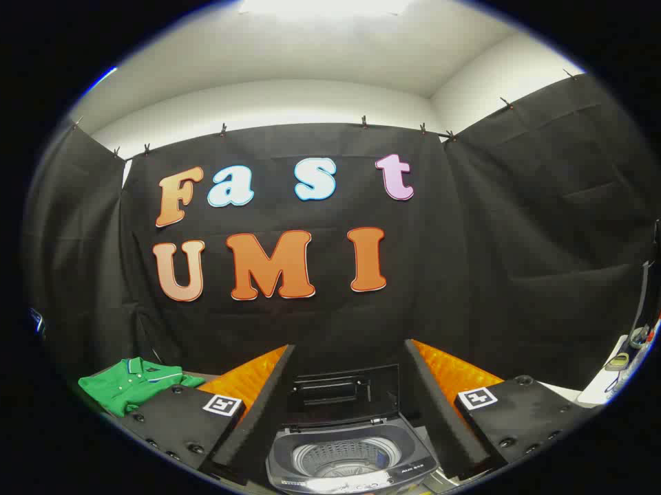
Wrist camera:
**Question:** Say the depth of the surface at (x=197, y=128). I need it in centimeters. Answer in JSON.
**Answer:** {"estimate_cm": 117.5}

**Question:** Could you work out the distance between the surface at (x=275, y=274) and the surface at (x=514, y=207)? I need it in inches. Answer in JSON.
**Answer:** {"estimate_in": 46.6}

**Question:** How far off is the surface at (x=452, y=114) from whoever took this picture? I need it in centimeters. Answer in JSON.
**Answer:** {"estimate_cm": 136.4}

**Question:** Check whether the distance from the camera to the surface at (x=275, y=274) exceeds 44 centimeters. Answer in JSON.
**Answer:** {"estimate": true}

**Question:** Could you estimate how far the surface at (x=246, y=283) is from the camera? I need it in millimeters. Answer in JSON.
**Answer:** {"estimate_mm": 951}

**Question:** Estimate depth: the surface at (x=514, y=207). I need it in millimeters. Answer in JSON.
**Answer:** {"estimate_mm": 796}

